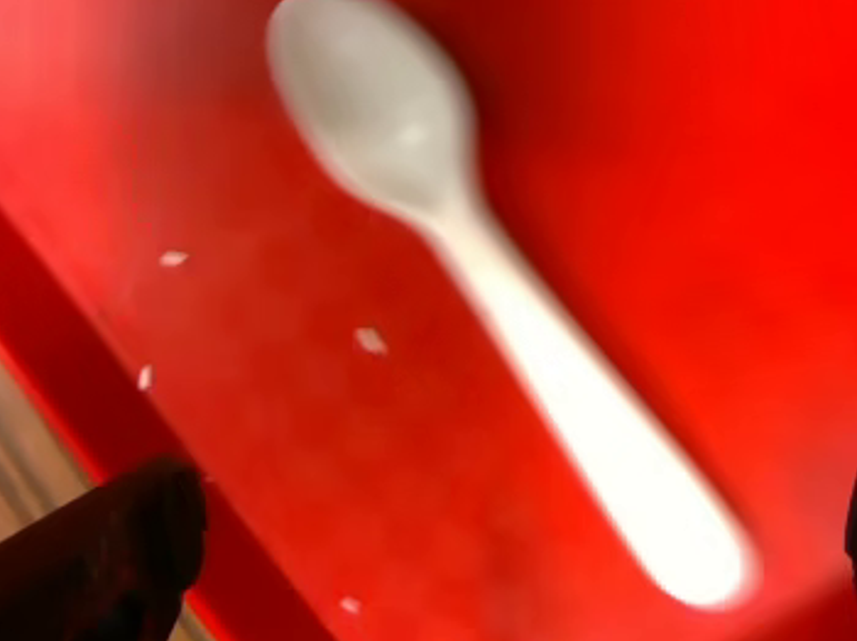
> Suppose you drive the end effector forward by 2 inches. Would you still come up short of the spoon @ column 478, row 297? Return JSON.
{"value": true}
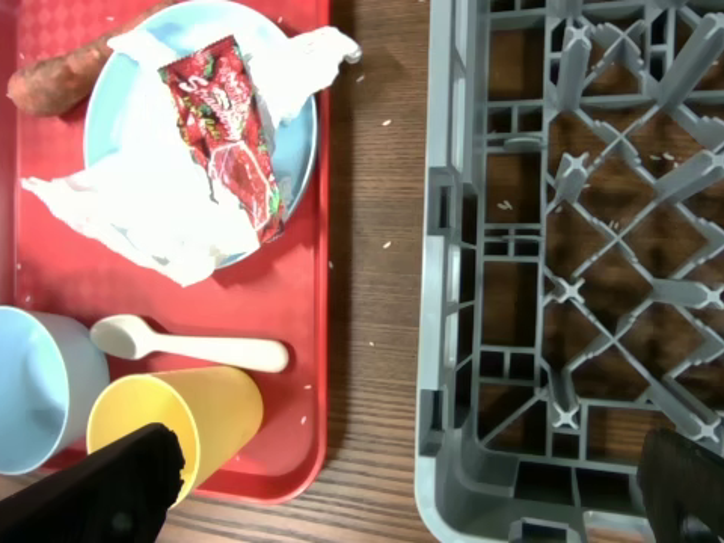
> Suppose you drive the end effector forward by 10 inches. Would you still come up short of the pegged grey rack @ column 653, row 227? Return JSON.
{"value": false}
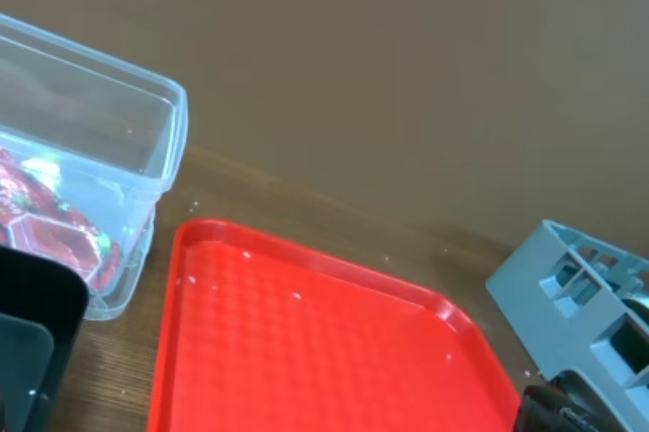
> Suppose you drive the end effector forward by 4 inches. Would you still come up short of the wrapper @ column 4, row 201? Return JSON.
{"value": true}
